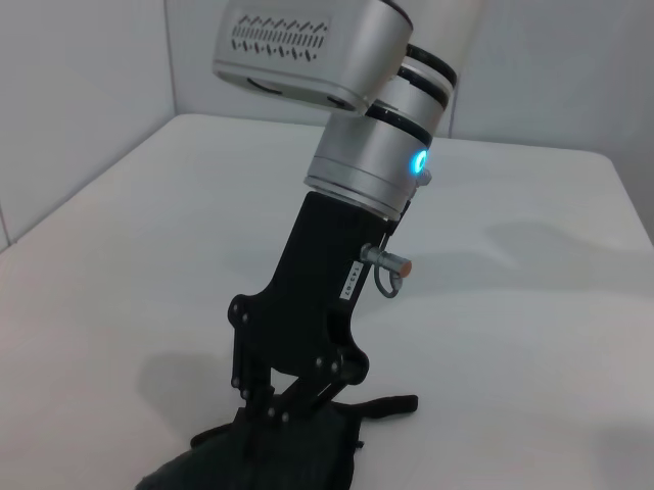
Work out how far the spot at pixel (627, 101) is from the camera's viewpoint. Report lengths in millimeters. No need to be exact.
808 millimeters
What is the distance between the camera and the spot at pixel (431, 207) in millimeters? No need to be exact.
694 millimeters
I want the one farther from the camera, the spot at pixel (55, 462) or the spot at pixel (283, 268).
the spot at pixel (55, 462)
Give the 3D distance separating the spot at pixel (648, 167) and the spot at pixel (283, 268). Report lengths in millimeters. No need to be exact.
704 millimeters
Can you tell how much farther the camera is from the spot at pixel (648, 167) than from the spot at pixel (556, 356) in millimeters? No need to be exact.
362 millimeters
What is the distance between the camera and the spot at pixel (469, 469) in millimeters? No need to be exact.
388 millimeters
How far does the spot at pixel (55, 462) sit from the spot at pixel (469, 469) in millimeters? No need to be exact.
252 millimeters
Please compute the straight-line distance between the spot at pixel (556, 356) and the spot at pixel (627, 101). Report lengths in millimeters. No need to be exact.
474 millimeters
